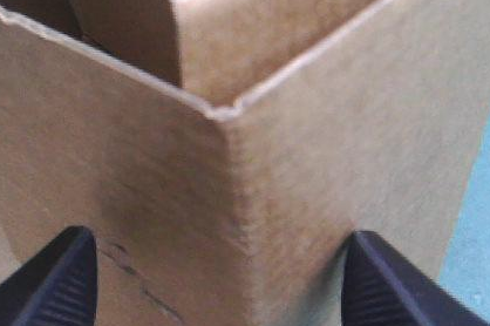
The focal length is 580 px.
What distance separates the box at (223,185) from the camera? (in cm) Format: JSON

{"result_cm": 8.6}

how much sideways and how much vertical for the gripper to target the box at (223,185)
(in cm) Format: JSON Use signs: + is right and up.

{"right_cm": 0.0, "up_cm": 3.3}

